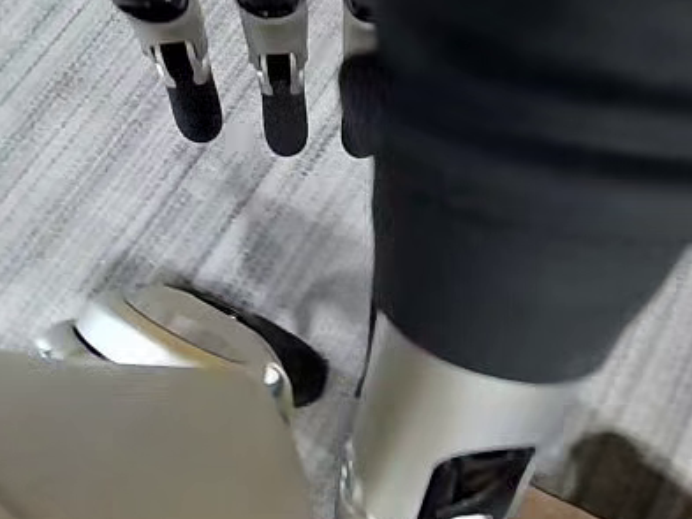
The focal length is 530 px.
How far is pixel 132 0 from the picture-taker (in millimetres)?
115

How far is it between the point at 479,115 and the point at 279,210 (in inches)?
19.47

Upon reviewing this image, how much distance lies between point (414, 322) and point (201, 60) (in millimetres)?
117

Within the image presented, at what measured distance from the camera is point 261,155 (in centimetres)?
54.9

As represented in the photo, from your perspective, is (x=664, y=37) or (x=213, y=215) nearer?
(x=664, y=37)

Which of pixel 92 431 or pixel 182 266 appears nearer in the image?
pixel 92 431

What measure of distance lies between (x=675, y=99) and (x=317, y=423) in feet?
1.600

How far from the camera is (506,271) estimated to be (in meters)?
0.060

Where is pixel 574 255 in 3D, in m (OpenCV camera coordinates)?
(0.025, 0.000, 0.058)

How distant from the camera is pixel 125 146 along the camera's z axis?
0.538 m

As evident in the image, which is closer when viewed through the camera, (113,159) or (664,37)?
(664,37)

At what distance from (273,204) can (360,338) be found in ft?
0.526

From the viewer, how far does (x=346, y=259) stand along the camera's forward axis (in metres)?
0.538

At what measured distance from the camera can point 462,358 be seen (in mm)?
72

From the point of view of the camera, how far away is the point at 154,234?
523 millimetres

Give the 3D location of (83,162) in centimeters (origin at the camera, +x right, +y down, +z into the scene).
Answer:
(-25.8, -9.5, 53.1)

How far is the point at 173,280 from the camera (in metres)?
0.517

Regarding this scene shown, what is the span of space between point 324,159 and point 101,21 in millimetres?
268

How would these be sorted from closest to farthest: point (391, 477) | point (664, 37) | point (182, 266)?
point (664, 37)
point (391, 477)
point (182, 266)

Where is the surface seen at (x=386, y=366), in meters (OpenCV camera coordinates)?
(0.006, 0.017, 0.082)

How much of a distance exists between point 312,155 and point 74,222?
240 mm

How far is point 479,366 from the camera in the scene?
2.82 inches

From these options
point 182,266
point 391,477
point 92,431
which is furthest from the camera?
point 182,266
